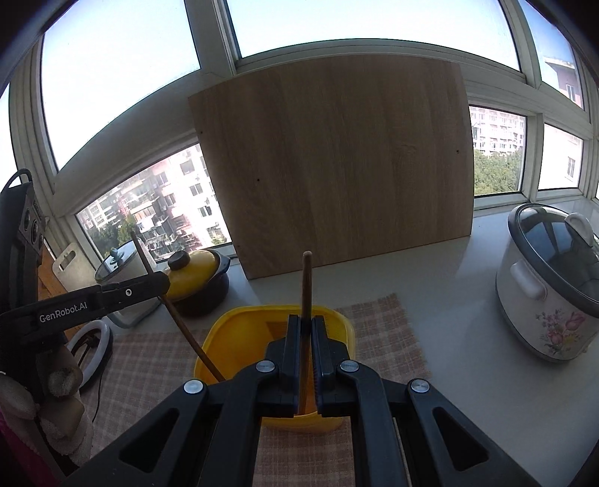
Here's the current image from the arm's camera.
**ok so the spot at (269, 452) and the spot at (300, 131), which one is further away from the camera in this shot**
The spot at (300, 131).

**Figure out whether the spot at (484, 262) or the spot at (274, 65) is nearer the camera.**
The spot at (274, 65).

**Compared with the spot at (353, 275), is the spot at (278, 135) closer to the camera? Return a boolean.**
True

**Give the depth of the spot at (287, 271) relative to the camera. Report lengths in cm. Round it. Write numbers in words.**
Fifty centimetres.

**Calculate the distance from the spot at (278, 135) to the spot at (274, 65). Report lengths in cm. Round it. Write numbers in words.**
Fourteen centimetres.

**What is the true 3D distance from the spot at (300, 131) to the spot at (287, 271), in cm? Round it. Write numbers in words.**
Twenty-nine centimetres.

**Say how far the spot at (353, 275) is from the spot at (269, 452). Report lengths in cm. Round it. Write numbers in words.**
Thirty-five centimetres.

